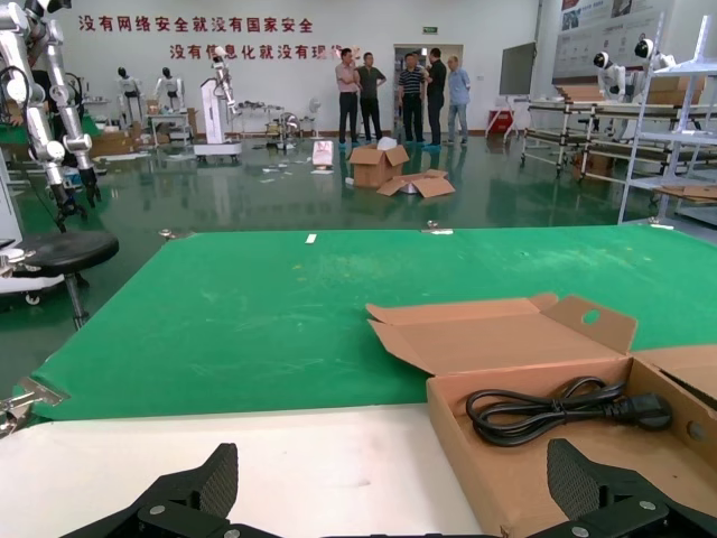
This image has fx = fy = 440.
Operator: What's the range from the camera to the point at (427,150) (m)? Number only.
Robot: 5.8
Operator: how far away is the point at (410,49) from the camera in this shot
(in m) Number only.
Robot: 6.3
Operator: I'd like the distance from the camera to the point at (474,189). (in m) Number only.
Robot: 4.3
Operator: If you measured from the camera, would the point at (391,105) or the point at (66,466) be closer?
Robot: point at (66,466)
